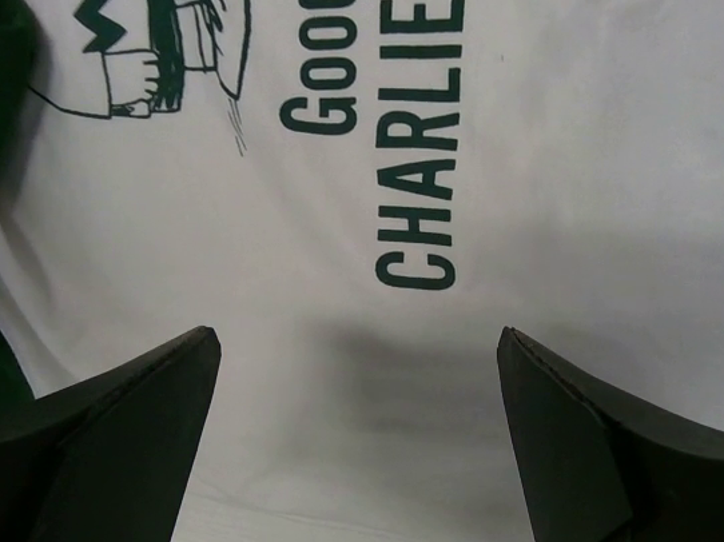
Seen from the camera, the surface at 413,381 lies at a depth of 210 millimetres.
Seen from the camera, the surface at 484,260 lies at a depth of 191 millimetres.
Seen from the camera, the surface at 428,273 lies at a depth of 199 millimetres.
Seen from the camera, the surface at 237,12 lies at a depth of 201 millimetres.
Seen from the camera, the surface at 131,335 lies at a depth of 250 millimetres.
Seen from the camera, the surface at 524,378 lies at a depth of 125 millimetres.
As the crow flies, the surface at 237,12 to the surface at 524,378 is 170 millimetres.
